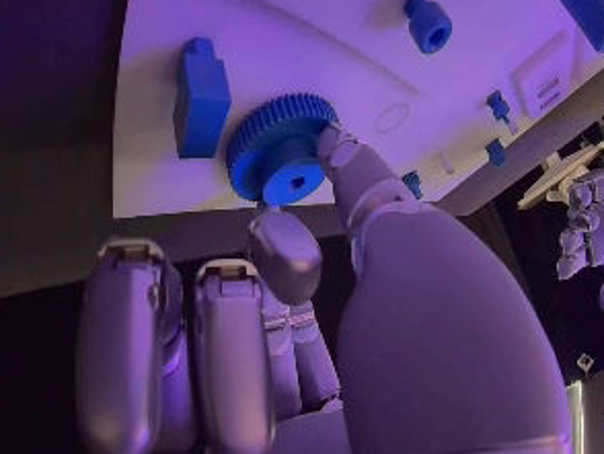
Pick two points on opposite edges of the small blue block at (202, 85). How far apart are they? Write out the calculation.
Physical span ≈ 3.1 cm
Edges: (202, 38), (202, 157)
Span in pixels = 157 − 38 = 119 px
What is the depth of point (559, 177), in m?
1.25
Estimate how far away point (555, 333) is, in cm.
218.0
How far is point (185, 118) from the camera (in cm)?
6.7
